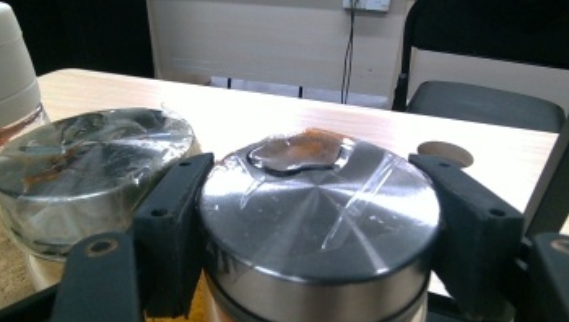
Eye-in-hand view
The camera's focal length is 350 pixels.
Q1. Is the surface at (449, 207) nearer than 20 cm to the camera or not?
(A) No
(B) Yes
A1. (B) Yes

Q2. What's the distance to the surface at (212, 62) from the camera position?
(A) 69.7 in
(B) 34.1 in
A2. (A) 69.7 in

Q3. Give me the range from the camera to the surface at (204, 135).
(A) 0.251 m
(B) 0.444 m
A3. (B) 0.444 m

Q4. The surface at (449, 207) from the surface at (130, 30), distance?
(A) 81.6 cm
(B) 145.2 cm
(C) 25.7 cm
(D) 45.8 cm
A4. (B) 145.2 cm

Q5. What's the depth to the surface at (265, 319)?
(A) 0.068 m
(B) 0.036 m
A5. (A) 0.068 m

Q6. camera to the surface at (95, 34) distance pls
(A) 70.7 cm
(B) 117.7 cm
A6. (B) 117.7 cm

